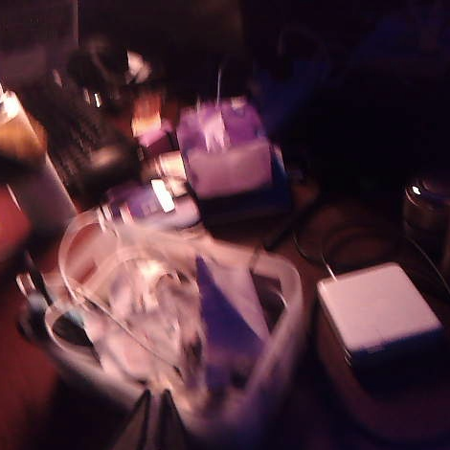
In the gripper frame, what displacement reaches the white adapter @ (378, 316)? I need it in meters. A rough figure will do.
0.16 m right, then 0.18 m down, then 0.22 m forward
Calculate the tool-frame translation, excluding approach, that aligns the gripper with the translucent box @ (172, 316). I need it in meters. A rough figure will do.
0.02 m left, then 0.17 m down
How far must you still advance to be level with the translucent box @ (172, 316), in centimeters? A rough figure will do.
21 cm
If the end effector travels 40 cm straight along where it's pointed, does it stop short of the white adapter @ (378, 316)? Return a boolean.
False
